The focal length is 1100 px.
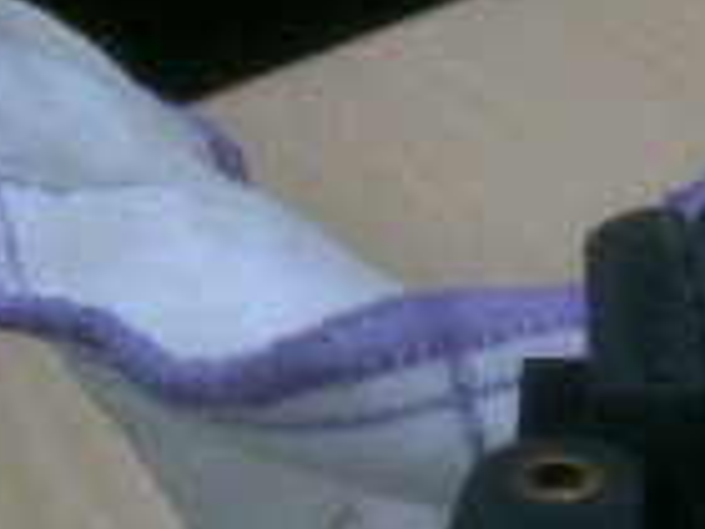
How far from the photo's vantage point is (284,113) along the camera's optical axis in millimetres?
603

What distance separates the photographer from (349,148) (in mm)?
568

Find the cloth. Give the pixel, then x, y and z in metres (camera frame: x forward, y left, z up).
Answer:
(178, 314), at (0.140, 0.020, -0.006)

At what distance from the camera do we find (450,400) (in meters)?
0.116

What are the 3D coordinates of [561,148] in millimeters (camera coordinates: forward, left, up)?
(533, -104, 57)

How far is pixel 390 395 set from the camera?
116 mm

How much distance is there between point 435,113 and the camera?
0.578 m

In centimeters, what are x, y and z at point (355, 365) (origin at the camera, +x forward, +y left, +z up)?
(11.6, -0.1, -1.0)

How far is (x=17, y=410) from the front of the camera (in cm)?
46.8

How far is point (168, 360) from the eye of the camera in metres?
0.128

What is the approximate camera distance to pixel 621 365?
0.077 metres
